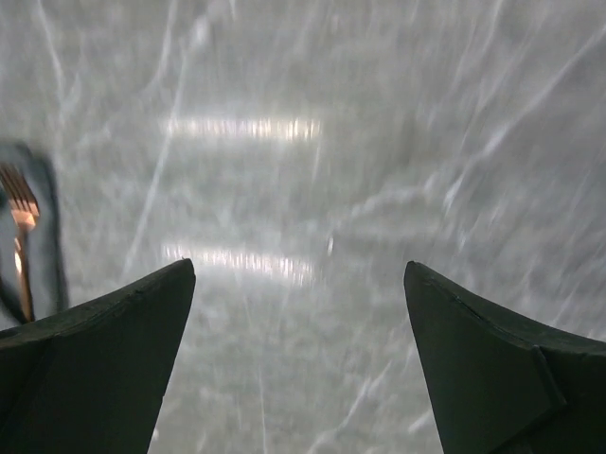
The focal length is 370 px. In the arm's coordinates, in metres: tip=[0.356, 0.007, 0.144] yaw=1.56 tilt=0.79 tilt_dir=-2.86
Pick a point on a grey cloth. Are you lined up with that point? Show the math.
Grey cloth: pixel (47, 273)
Spot straight below the gripper: (354, 228)
Gap right in the image ≈ -0.285 m
Gap up in the image ≈ -0.051 m
Image right, in the arm's axes = (cos(yaw), sin(yaw)) = (cos(1.56), sin(1.56)) = (0.011, 1.000)
Image up, in the arm's axes = (-sin(yaw), cos(yaw)) = (-1.000, 0.011)
Move = gap right × image right + gap up × image up = -0.285 × (0.011, 1.000) + (-0.051) × (-1.000, 0.011) = (0.048, -0.286) m
Goal = tip + move = (0.356, 0.007) + (0.048, -0.286) = (0.404, -0.279) m
Length of the move = √(0.048² + (-0.286)²) = 0.290 m
Lined up (within 0.02 m)? 0.290 ≥ 0.02, so no
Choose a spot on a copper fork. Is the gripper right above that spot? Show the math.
Copper fork: pixel (22, 200)
Spot straight below the gripper: (354, 228)
Gap right in the image ≈ -0.294 m
Gap up in the image ≈ 0.017 m
Image right, in the arm's axes = (cos(yaw), sin(yaw)) = (cos(1.56), sin(1.56)) = (0.011, 1.000)
Image up, in the arm's axes = (-sin(yaw), cos(yaw)) = (-1.000, 0.011)
Move = gap right × image right + gap up × image up = -0.294 × (0.011, 1.000) + 0.017 × (-1.000, 0.011) = (-0.020, -0.294) m
Goal = tip + move = (0.356, 0.007) + (-0.020, -0.294) = (0.336, -0.287) m
Length of the move = √((-0.020)² + (-0.294)²) = 0.295 m
Lined up (within 0.02 m)? 0.295 ≥ 0.02, so no
